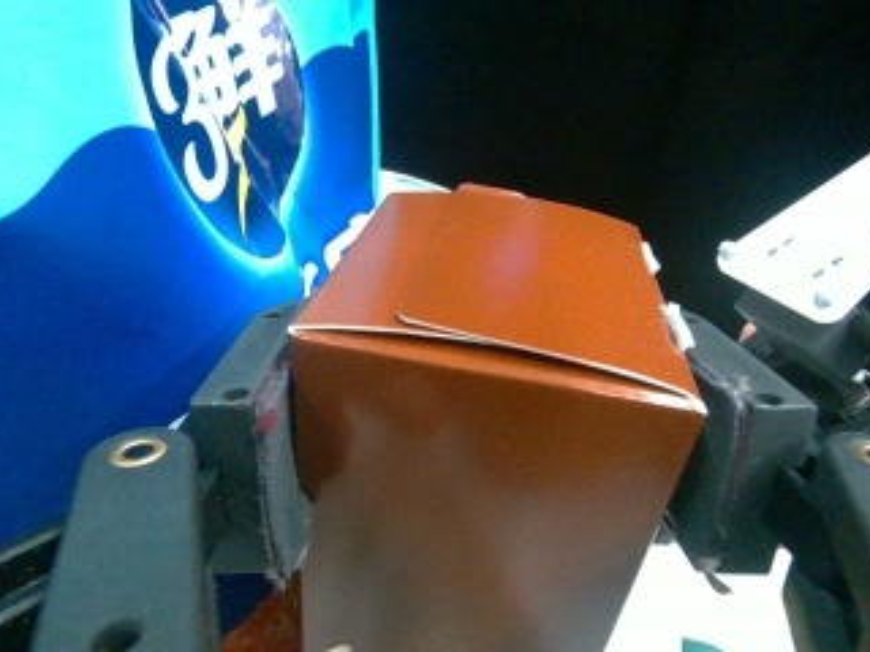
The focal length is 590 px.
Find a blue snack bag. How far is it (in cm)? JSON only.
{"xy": [112, 153], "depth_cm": 8.0}
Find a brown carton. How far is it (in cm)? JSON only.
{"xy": [501, 406], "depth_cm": 7.6}
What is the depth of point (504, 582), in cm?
9.1
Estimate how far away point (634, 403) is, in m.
0.073
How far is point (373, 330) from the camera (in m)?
0.079
